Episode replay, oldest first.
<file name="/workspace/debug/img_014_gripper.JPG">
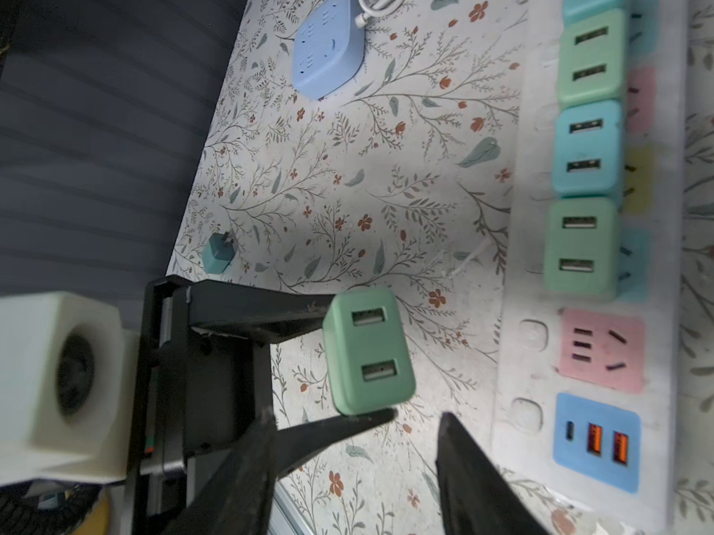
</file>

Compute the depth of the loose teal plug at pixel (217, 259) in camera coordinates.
463 mm from the camera.
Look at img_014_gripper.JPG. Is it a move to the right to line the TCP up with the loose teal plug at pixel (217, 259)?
no
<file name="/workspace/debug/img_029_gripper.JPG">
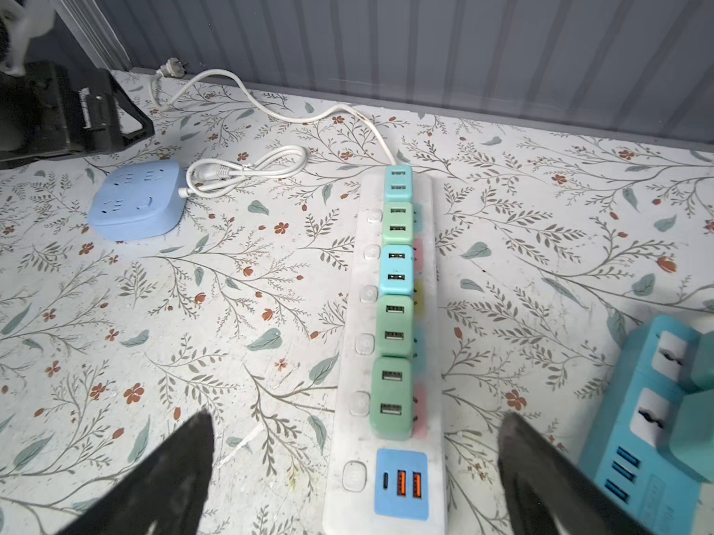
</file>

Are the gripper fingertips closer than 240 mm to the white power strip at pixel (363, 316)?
yes
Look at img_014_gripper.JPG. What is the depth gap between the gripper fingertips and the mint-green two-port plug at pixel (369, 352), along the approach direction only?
About 22 mm.
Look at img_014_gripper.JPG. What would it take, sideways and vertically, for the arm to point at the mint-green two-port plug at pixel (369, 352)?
Correction is 6 mm right and 7 mm up.
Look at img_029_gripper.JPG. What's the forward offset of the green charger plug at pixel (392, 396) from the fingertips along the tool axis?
72 mm forward.
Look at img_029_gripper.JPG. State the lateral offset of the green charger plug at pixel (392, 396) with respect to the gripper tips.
Close to 23 mm right.
